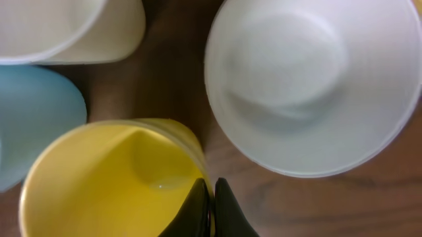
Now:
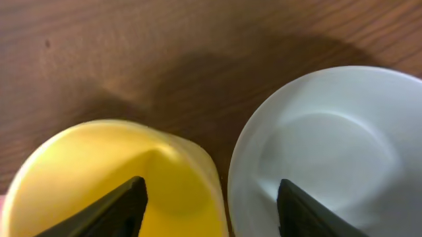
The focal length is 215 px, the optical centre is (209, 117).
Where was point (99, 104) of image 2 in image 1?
out of view
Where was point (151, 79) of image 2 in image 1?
out of view
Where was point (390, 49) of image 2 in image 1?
out of view
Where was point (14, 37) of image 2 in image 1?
out of view
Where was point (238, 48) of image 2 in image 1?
out of view
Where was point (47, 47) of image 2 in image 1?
out of view
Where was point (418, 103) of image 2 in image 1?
out of view
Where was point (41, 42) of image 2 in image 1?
out of view
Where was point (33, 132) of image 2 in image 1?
out of view
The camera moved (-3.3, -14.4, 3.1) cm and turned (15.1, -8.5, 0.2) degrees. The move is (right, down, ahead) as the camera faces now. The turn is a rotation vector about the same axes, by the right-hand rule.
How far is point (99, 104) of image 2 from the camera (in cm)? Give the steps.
Same point in image 1: out of view, so can't triangulate
Estimated depth ≈ 16.5 cm
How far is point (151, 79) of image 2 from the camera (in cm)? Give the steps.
Same point in image 1: out of view, so can't triangulate
Estimated depth ≈ 16.2 cm
